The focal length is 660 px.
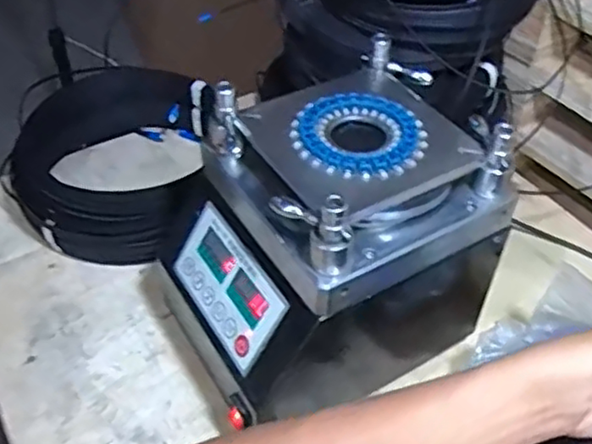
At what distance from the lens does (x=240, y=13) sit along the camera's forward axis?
4.783 feet

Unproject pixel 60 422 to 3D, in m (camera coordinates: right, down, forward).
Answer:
(-0.241, 0.205, 0.680)

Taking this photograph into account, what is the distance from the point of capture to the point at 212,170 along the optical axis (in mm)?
642

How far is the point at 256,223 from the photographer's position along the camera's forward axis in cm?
60.9

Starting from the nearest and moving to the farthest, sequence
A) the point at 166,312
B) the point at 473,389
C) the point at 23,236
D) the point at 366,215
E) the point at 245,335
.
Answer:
the point at 473,389
the point at 366,215
the point at 245,335
the point at 166,312
the point at 23,236

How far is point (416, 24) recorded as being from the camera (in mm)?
783

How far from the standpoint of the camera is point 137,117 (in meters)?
1.034

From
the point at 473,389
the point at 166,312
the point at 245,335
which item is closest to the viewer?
the point at 473,389

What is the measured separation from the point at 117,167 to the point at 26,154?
134 mm

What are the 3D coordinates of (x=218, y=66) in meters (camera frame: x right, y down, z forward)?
(-0.183, -0.366, 1.554)

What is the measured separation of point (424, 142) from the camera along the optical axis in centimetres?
58.2

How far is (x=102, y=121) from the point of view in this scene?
3.232 feet

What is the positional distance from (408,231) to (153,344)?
0.349m

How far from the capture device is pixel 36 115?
903mm

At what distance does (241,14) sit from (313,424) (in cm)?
125.9

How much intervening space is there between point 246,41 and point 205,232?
37.58 inches

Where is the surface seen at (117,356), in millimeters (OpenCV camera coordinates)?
(-201, 151, 744)

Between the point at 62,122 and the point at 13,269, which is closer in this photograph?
the point at 13,269

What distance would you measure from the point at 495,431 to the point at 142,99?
0.818 m

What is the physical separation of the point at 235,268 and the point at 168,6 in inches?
39.29

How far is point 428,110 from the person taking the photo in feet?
2.075

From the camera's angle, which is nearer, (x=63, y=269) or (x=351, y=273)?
(x=351, y=273)

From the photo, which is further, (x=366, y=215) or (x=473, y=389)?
(x=366, y=215)
